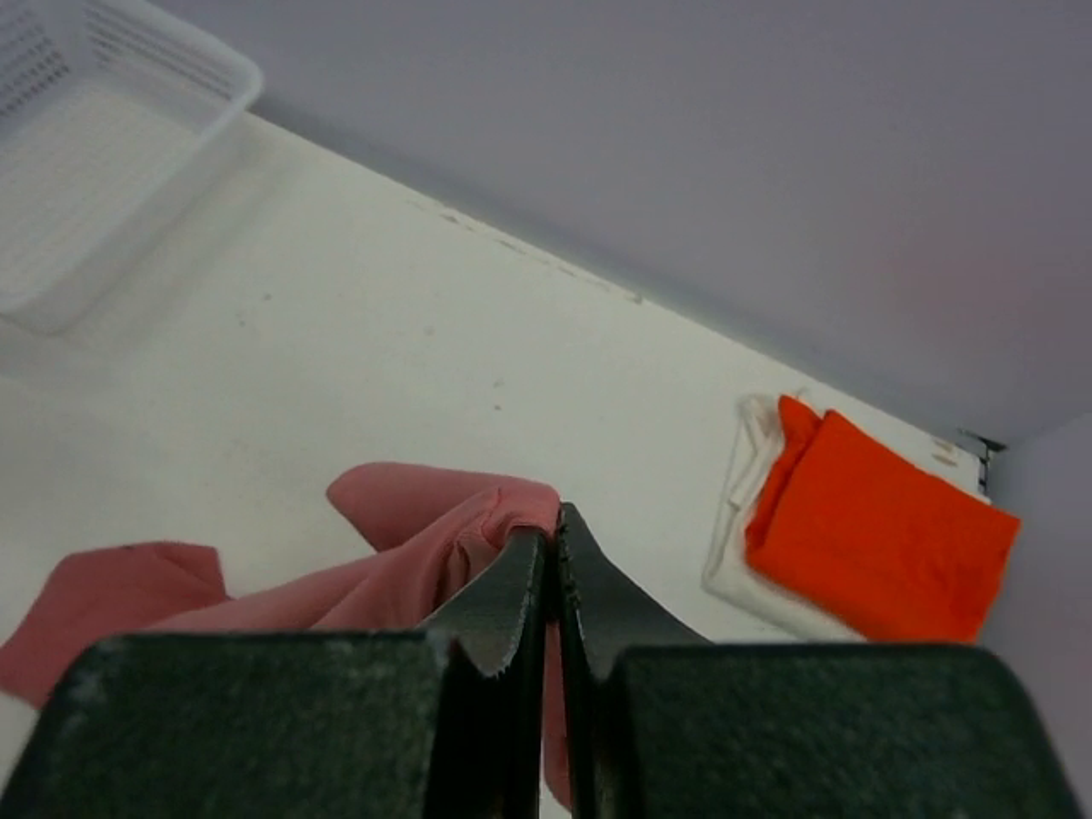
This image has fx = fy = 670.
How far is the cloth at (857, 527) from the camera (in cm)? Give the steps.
Real span ≈ 23.6 cm
Edges: (770, 476), (988, 605)
Apparent span = √((988 − 770)² + (605 − 476)²) = 253 px
Depth = focal length × real span / apparent span = 670 × 23.6 / 253 = 62.5 cm
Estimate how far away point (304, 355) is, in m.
0.654
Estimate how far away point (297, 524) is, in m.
0.586
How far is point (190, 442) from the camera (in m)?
0.595
